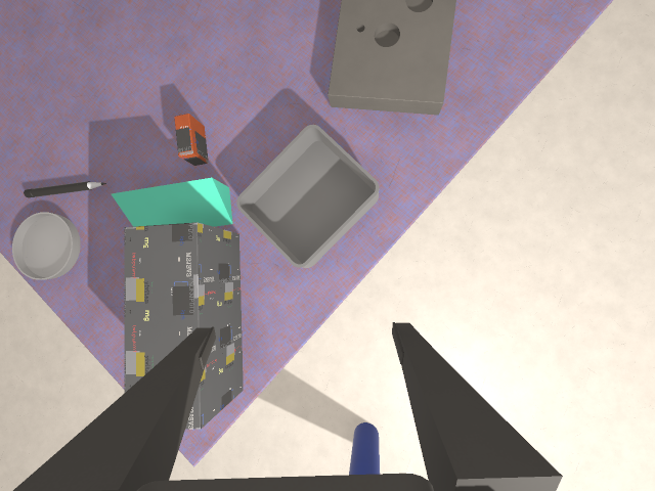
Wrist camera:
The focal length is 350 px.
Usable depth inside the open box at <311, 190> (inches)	1.6
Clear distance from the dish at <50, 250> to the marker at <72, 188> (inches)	1.0
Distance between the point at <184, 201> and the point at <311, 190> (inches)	6.1
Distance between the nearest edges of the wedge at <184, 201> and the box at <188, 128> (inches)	1.4
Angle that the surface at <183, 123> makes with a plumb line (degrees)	89
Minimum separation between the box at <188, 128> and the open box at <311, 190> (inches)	3.2
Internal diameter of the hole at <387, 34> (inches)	1.2
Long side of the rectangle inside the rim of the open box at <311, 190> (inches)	4.9
